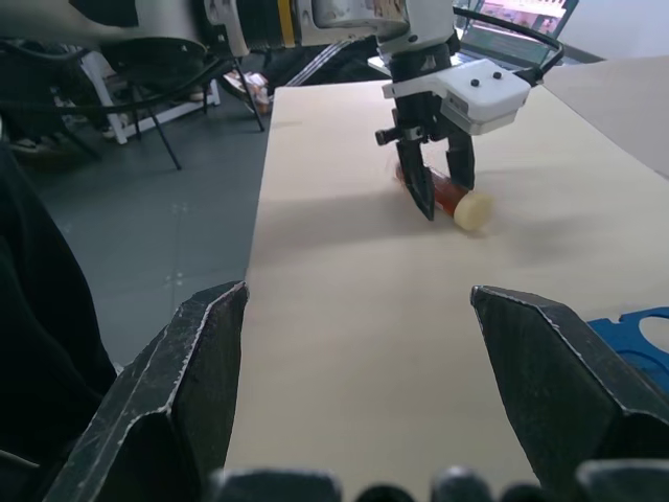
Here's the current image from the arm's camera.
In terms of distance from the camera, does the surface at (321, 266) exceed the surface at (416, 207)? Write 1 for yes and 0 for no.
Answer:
0
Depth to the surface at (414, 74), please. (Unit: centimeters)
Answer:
31.1
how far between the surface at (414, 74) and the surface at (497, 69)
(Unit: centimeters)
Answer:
5.9
